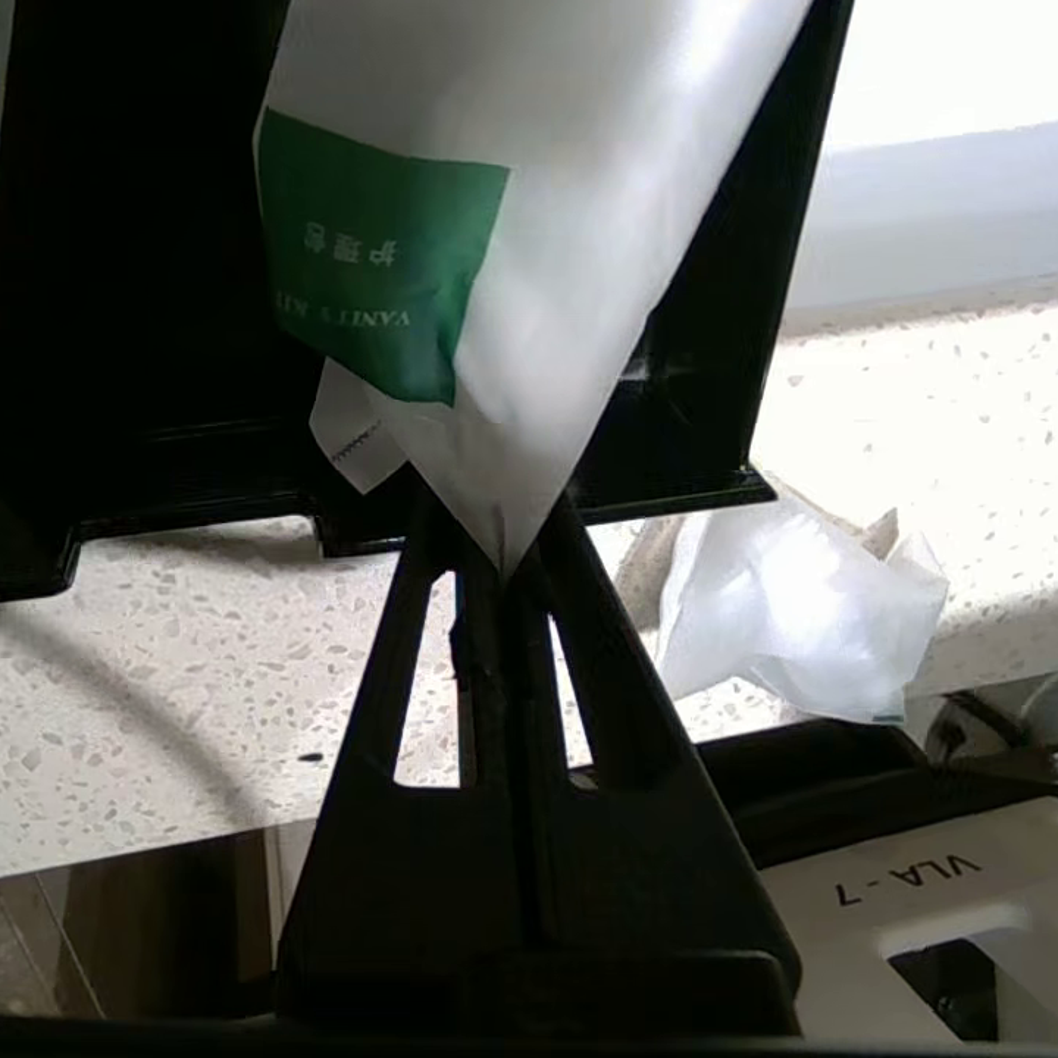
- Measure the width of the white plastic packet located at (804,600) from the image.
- 6.6 centimeters
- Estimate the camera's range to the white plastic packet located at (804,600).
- 22.4 centimeters
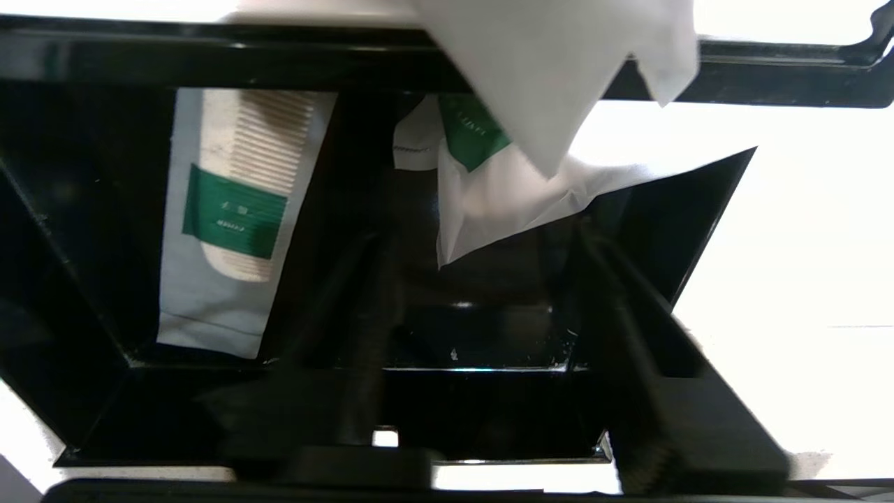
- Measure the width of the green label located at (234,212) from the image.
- 2.8 centimeters
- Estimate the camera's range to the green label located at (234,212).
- 14.1 centimeters
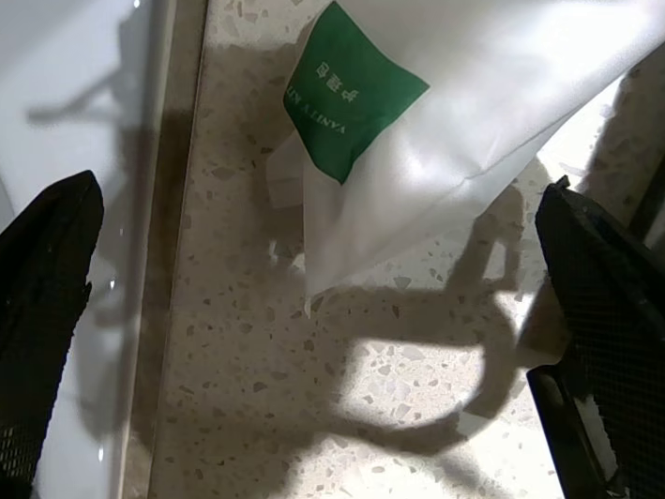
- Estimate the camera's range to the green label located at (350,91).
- 11.5 centimeters
